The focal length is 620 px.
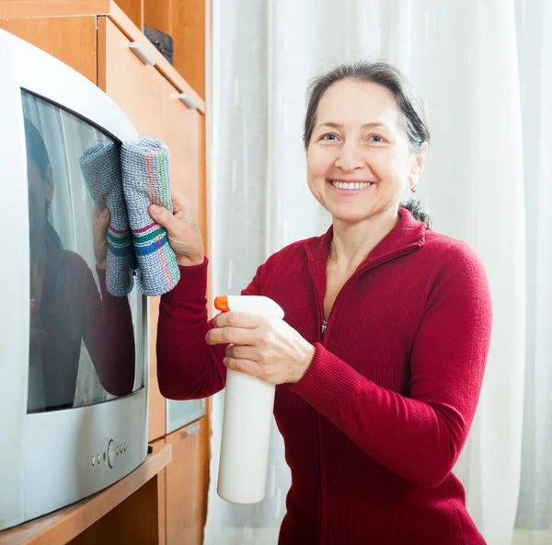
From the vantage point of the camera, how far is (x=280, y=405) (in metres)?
1.06

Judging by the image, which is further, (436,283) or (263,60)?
(263,60)

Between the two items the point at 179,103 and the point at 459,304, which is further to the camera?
the point at 179,103

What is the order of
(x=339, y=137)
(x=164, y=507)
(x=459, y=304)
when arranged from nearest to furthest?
1. (x=459, y=304)
2. (x=339, y=137)
3. (x=164, y=507)

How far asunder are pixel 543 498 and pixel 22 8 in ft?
6.42

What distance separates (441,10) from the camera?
201 cm

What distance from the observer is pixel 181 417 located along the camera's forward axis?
1.69 metres

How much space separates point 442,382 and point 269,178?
1.31 metres

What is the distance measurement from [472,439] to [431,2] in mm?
1414

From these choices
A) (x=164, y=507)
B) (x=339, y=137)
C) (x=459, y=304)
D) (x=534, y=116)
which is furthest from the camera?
(x=534, y=116)

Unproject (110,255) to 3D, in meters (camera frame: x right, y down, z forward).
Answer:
(-0.22, -0.02, 0.81)

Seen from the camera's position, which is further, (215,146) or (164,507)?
(215,146)

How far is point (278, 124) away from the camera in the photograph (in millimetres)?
2045

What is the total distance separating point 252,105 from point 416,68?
556mm

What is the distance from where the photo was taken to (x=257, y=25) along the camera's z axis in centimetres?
209

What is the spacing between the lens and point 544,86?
1953mm

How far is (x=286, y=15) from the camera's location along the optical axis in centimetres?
204

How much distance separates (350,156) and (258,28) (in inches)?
49.5

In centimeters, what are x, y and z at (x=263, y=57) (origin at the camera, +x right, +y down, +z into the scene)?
(-4, -73, 209)

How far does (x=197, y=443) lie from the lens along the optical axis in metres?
1.92

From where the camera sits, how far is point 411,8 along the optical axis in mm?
2021

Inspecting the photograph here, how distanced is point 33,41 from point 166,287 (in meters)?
0.63

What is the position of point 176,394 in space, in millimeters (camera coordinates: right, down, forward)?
(-171, 209, 1057)
